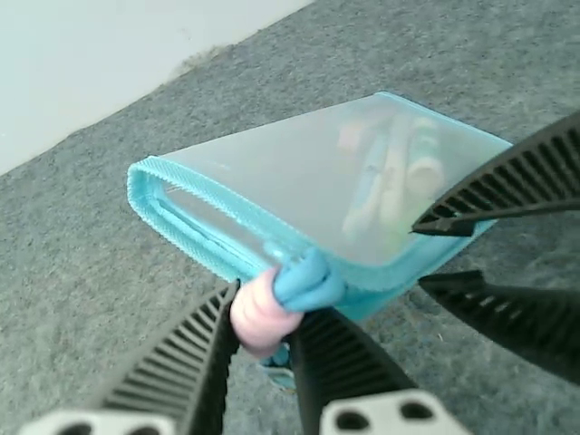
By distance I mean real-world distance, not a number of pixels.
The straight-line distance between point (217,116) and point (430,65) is 18 cm.
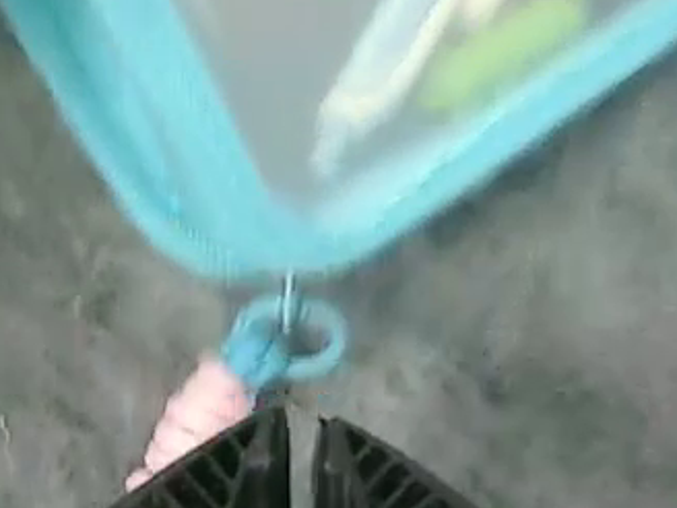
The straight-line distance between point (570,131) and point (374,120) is 5 cm.
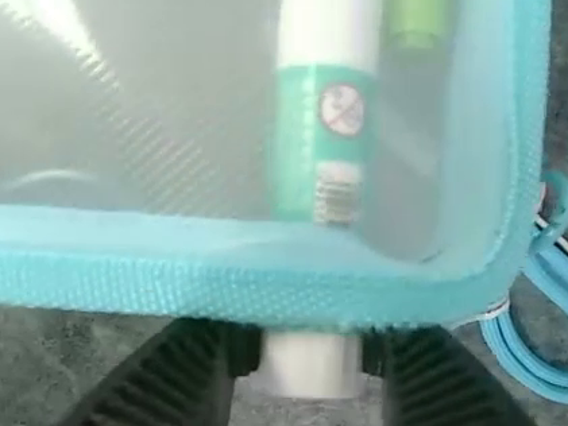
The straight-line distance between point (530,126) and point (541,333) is 11 cm.
